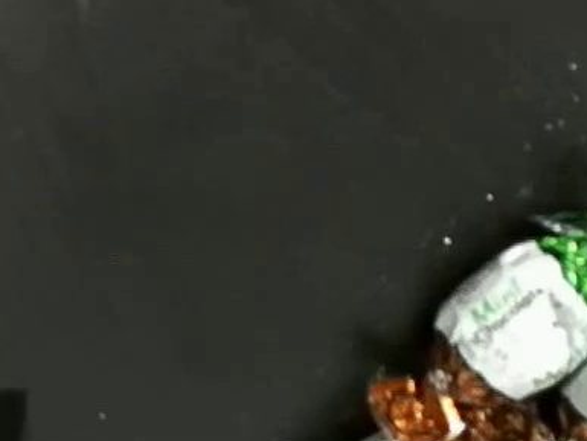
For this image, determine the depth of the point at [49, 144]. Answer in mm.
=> Approx. 180 mm.
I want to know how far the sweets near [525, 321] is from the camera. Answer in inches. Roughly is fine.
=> Approx. 7 in.
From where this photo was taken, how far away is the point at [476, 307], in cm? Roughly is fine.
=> Approx. 19 cm.
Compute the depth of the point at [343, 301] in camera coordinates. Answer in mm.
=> Approx. 197 mm.
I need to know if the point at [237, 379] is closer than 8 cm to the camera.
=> No.
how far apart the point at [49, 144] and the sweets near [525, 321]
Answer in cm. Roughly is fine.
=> Approx. 8 cm.
